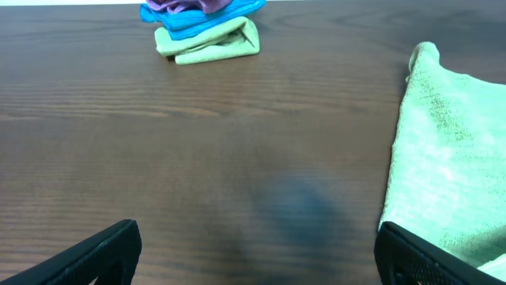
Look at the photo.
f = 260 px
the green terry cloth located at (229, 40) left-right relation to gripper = left
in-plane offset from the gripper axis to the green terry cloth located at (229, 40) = left: 38 mm / up: 40 mm
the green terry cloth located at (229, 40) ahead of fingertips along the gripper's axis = 349 mm
